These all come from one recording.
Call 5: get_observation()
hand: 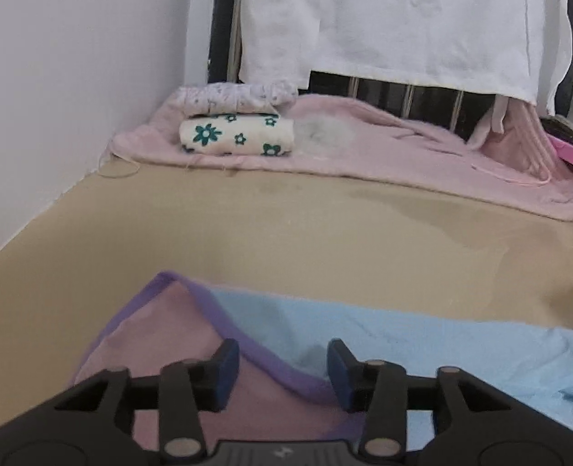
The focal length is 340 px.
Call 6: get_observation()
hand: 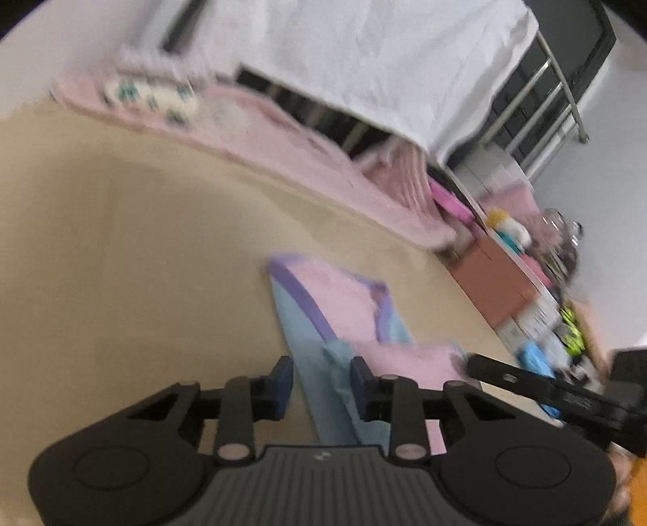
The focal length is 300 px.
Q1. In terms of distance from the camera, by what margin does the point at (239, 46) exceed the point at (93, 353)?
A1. Approximately 34.0 cm.

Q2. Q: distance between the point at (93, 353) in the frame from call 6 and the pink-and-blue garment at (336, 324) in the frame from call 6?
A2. Approximately 17.9 cm.

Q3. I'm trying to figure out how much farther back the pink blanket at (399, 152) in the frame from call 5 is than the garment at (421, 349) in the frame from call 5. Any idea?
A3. Approximately 36.5 cm.

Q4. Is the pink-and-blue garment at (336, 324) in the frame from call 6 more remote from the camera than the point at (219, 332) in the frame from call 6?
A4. Yes.

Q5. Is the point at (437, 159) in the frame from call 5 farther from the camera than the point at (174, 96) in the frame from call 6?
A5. Yes.

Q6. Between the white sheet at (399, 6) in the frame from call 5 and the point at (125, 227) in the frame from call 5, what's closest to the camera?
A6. The point at (125, 227) in the frame from call 5.

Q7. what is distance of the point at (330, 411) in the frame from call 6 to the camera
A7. Approximately 16.1 cm.

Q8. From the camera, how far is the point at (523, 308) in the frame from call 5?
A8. Approximately 23.3 cm.

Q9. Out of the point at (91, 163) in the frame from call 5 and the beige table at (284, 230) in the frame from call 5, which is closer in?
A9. The beige table at (284, 230) in the frame from call 5.

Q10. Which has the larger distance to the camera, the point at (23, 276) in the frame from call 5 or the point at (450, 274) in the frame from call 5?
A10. The point at (450, 274) in the frame from call 5.

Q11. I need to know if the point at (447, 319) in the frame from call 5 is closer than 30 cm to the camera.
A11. Yes.

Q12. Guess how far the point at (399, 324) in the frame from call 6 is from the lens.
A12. Approximately 30.6 cm.

